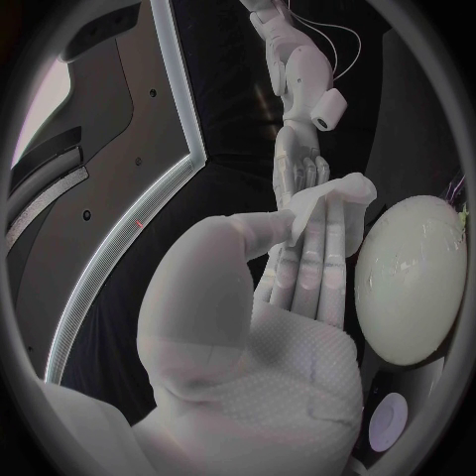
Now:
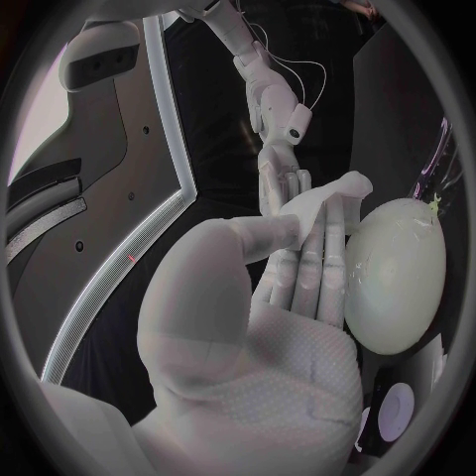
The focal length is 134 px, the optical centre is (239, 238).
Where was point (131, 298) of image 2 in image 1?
[138, 264]
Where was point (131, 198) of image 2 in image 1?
[138, 164]
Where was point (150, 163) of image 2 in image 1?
[157, 126]
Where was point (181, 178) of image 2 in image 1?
[191, 142]
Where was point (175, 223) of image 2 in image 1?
[183, 188]
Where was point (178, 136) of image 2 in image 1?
[187, 98]
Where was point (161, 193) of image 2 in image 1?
[169, 158]
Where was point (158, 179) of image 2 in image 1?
[166, 143]
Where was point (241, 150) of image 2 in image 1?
[255, 114]
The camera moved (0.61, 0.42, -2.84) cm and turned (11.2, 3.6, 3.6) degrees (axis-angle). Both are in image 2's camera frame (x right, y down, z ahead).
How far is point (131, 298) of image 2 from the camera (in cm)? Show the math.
In image 1: (138, 264)
Lens distortion: too large to triangulate
Depth by eye: about 94.1 cm
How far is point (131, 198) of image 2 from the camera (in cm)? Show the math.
In image 1: (138, 164)
Lens distortion: too large to triangulate
Depth by eye: about 103.4 cm
